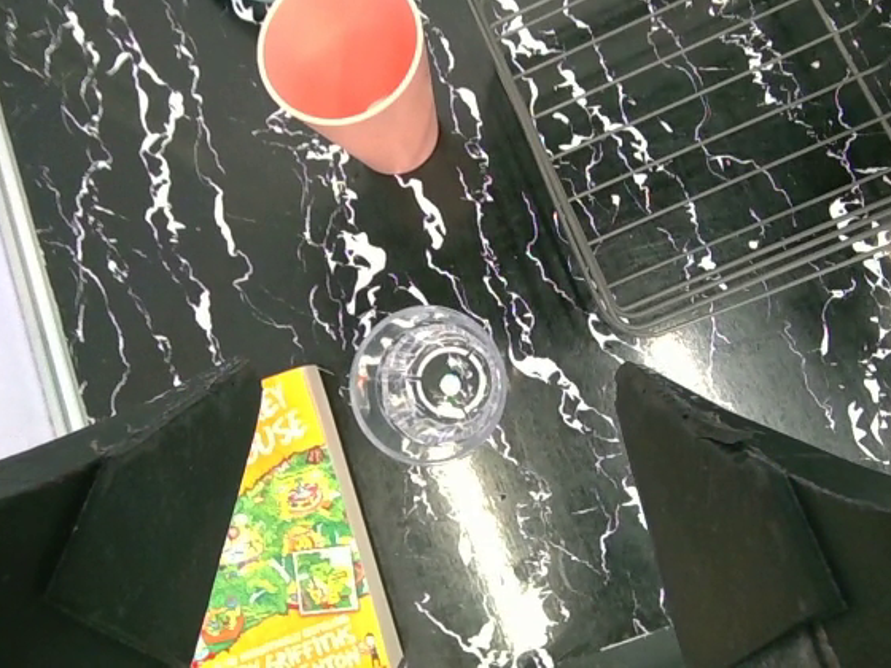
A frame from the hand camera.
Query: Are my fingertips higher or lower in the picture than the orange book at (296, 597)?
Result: higher
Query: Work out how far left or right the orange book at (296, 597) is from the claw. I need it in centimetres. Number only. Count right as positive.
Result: -9
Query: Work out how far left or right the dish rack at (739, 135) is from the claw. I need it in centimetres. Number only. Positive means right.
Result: +19
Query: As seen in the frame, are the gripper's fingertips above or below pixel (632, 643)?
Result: above
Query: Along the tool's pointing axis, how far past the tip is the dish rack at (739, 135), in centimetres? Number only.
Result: 26
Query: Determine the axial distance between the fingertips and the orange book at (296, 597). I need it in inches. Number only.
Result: 1
